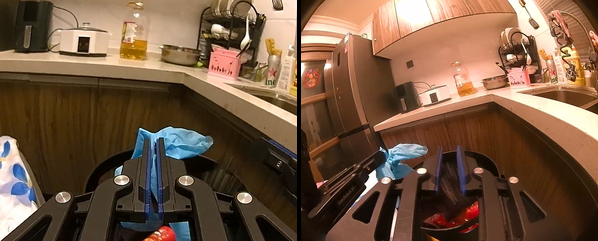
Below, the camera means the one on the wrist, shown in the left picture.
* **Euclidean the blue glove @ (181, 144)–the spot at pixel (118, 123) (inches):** 26
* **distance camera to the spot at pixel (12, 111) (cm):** 65
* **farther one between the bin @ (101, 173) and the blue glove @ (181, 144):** bin
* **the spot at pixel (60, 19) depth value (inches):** 39
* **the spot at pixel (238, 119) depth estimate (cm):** 46
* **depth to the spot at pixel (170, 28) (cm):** 120
